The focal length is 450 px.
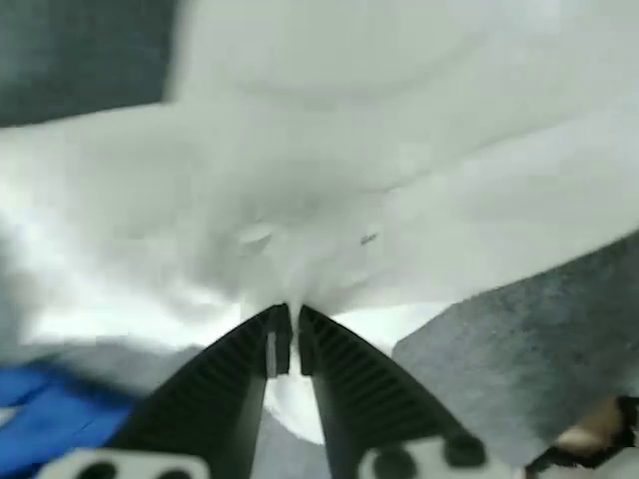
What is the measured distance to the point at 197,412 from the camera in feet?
0.291

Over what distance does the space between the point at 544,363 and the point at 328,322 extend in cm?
11.7

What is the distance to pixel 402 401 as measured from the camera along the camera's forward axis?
3.62 inches

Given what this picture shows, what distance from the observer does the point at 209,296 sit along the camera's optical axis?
0.157 m

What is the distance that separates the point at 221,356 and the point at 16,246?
0.269 feet

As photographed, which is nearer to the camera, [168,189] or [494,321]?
[168,189]

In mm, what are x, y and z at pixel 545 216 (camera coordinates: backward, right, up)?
(-148, 75, 8)

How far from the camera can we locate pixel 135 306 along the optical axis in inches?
6.15

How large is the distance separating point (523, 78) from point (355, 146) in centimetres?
5.2

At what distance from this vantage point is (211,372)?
0.101 metres

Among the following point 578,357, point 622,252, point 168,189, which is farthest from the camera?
point 578,357

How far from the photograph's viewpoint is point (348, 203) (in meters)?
0.142

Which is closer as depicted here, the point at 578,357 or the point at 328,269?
the point at 328,269

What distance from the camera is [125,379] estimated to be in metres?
0.171

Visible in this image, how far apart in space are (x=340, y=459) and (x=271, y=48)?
0.100m

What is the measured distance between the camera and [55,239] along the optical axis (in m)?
0.140

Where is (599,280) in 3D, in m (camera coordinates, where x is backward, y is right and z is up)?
(-0.174, 0.108, -0.016)

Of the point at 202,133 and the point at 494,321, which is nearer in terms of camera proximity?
the point at 202,133

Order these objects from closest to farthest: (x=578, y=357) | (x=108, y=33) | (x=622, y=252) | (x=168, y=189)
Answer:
(x=108, y=33)
(x=168, y=189)
(x=622, y=252)
(x=578, y=357)

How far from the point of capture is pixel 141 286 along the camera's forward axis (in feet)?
0.500

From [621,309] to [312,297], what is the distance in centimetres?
12.9

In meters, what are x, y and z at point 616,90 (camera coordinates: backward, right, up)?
(-0.138, 0.091, 0.046)
